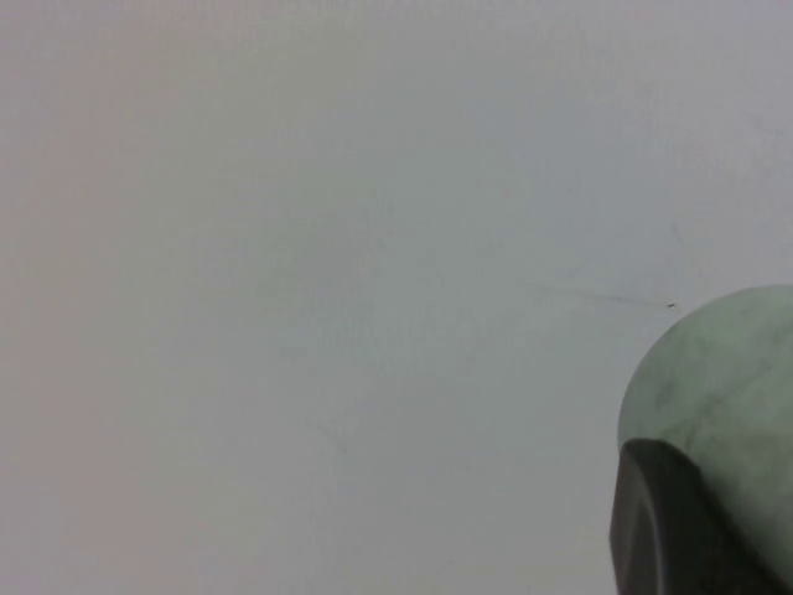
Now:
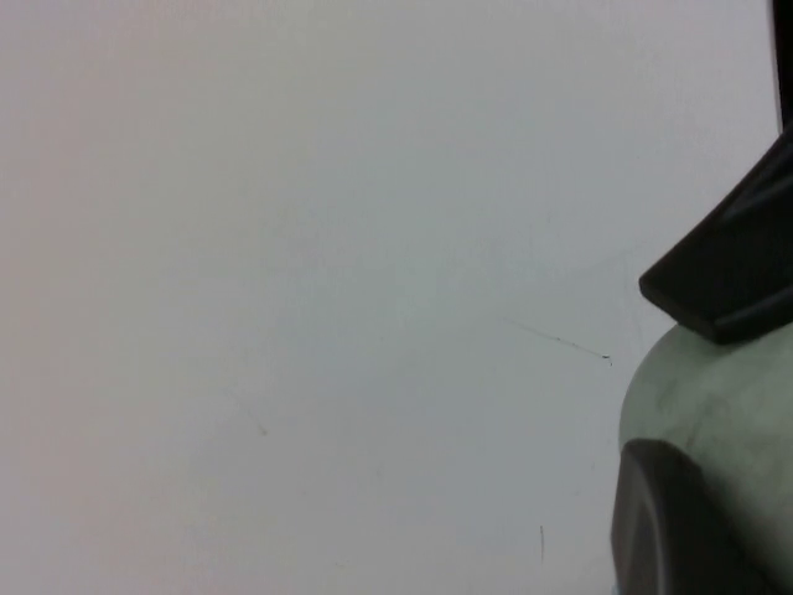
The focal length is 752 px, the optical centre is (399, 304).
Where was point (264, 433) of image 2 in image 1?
[345, 454]
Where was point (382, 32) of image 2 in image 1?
[373, 44]
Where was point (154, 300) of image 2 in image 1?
[214, 350]
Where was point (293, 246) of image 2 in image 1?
[333, 270]
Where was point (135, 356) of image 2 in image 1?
[208, 406]
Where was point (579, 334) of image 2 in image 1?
[637, 294]
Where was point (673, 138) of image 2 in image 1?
[692, 75]
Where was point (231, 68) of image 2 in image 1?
[236, 115]
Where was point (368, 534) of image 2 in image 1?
[467, 533]
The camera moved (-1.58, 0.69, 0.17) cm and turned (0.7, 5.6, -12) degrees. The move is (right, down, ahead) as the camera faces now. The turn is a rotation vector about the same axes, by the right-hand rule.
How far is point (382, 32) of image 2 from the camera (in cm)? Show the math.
Same point in image 1: (373, 44)
Lens distortion: small
Without the rotation = (373, 44) rotated by (-0.7, -5.6, 12) degrees = (354, 46)
Shift in x = 354 - 382 = -28 px
Pixels from centre = 354 - 399 = -45 px
Depth = (focal length * move right - pixels from centre * move ahead) / shift = (752 * (-1.58) - (-45) * 0.17) / (-28) = (-1188.16 - (-7.65)) / (-28) = -1180.51 / (-28) = 42.2 cm
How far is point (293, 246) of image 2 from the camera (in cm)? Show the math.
Same point in image 1: (333, 270)
Lens distortion: small
Without the rotation = (333, 270) rotated by (-0.7, -5.6, 12) degrees = (266, 258)
Shift in x = 266 - 293 = -27 px
Pixels from centre = 266 - 399 = -133 px
Depth = (focal length * move right - pixels from centre * move ahead) / shift = (752 * (-1.58) - (-133) * 0.17) / (-27) = (-1188.16 - (-22.61)) / (-27) = -1165.55 / (-27) = 43.2 cm
